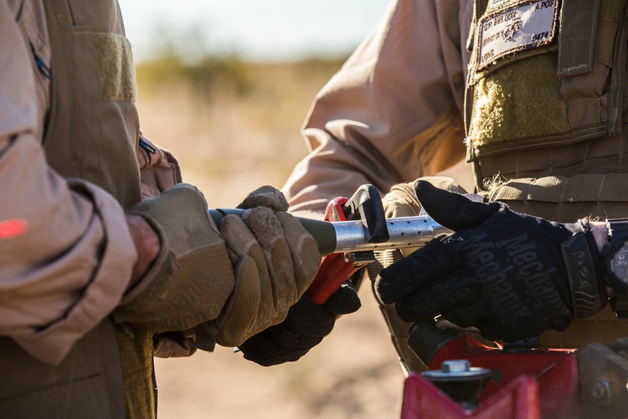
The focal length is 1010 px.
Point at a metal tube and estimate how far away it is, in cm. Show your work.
Position in the image: (395, 230)
Opposite edges: (336, 239), (451, 230)
Span in pixels = sqrt((451 - 336)**2 + (239 - 230)**2) = 115 px
True span ~ 10.3 cm
Distance = focal length * true span / span in pixels = 1010 * 10.3 / 115 = 90.5 cm
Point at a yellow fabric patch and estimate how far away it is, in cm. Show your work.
Position in the image: (519, 102)
Opposite edges: (467, 139), (559, 80)
Span in pixels = sqrt((559 - 467)**2 + (139 - 80)**2) = 109 px
True span ~ 11.7 cm
Distance = focal length * true span / span in pixels = 1010 * 11.7 / 109 = 108.4 cm
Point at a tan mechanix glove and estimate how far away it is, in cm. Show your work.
Position in the image: (219, 269)
Opposite edges: (113, 312), (319, 254)
Span in pixels = sqrt((319 - 113)**2 + (312 - 254)**2) = 214 px
True span ~ 17.4 cm
Distance = focal length * true span / span in pixels = 1010 * 17.4 / 214 = 82.1 cm
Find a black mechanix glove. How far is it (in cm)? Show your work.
Position in the image: (496, 270)
Opposite edges: (383, 270), (603, 281)
Span in pixels = sqrt((603 - 383)**2 + (281 - 270)**2) = 220 px
True span ~ 19.3 cm
Distance = focal length * true span / span in pixels = 1010 * 19.3 / 220 = 88.6 cm
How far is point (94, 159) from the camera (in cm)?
82.4
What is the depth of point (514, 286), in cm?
87.3
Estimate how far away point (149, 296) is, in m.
0.79
